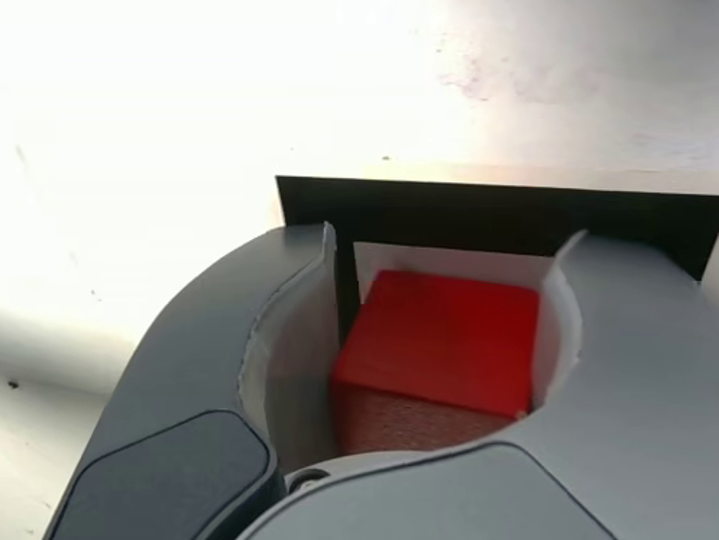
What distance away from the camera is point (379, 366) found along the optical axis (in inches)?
4.65

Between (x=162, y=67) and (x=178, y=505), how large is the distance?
3.98 inches

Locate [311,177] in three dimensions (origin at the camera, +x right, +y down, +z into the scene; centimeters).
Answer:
(-1.2, -2.2, 13.7)

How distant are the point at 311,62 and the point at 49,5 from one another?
0.063 metres

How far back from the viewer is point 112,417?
0.075 m

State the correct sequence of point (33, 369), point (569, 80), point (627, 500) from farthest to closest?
point (33, 369), point (569, 80), point (627, 500)

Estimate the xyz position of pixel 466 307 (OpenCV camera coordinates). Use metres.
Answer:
(0.025, 0.009, 0.132)

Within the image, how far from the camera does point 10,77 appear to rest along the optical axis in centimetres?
14.1

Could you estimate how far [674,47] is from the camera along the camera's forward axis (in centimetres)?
10.0

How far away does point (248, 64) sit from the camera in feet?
0.401

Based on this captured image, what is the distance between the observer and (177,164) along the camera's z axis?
0.475 feet

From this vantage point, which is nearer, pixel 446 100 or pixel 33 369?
pixel 446 100

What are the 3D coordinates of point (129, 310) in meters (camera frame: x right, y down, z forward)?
(-0.079, 0.014, 0.190)

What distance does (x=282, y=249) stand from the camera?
10.8 centimetres

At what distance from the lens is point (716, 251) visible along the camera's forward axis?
0.122m

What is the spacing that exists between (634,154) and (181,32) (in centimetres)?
9.7

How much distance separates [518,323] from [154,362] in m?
0.079

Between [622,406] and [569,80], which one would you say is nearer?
[622,406]

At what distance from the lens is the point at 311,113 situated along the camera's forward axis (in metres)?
0.126

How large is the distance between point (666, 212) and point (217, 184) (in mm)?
104

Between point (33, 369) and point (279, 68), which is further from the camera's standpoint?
point (33, 369)

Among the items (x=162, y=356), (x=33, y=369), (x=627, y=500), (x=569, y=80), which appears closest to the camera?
(x=627, y=500)

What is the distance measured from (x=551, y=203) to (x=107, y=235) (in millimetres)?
127
